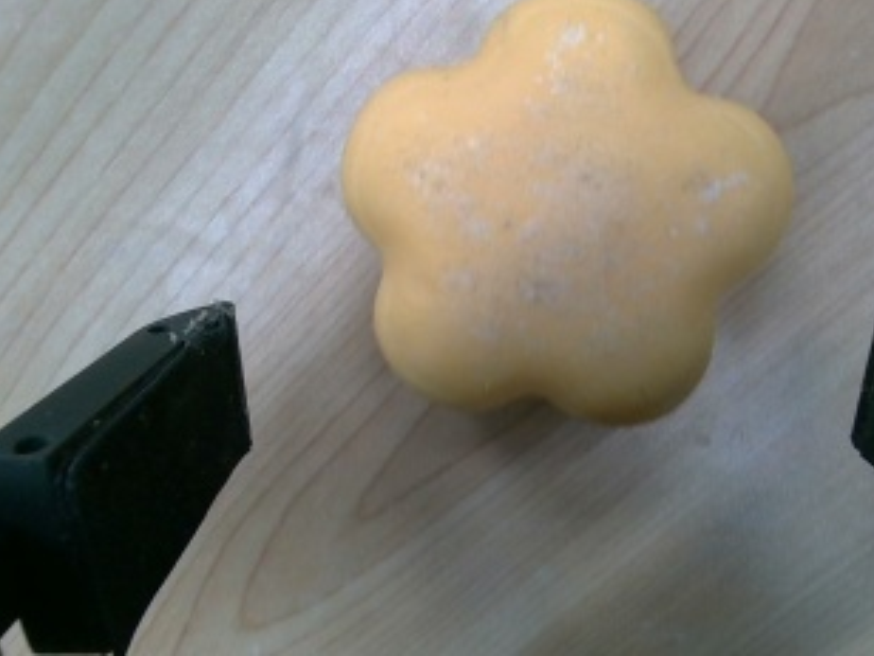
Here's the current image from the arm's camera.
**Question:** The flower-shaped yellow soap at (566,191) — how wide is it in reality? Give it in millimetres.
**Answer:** 58 millimetres.

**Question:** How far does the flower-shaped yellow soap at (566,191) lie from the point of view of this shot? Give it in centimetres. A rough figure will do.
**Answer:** 8 centimetres.

